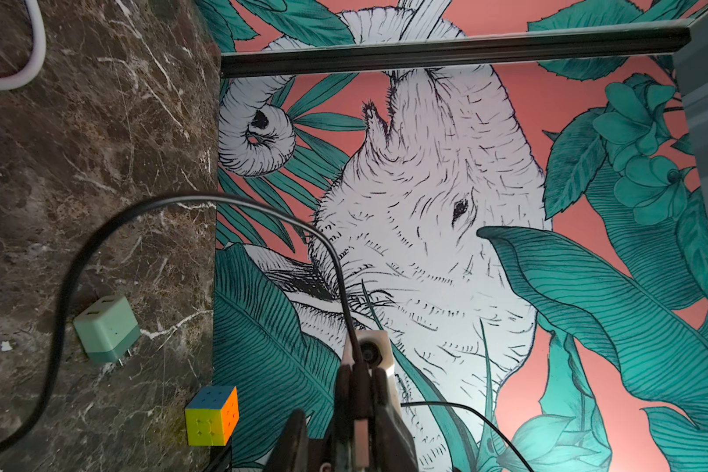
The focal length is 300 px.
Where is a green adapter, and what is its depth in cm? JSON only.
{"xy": [107, 327], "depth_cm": 26.7}
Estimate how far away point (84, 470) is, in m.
0.27
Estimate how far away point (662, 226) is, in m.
0.57
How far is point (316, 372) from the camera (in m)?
0.58
